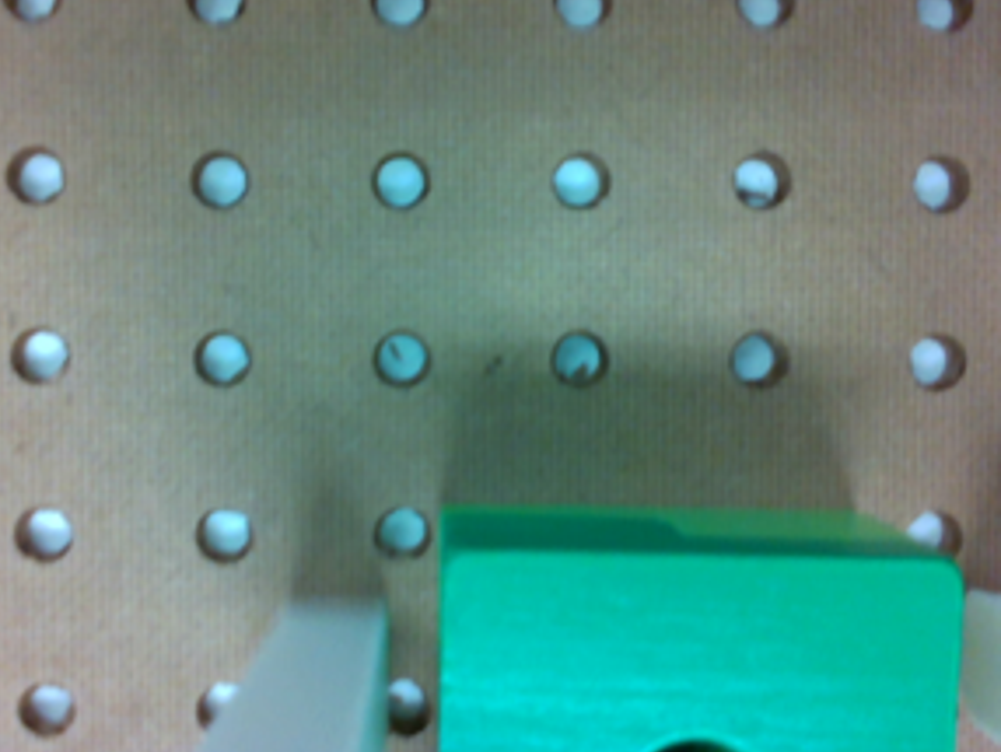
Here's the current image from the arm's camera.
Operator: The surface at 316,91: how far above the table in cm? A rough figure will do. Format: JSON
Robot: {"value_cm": 0}
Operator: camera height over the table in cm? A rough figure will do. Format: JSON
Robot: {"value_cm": 15}
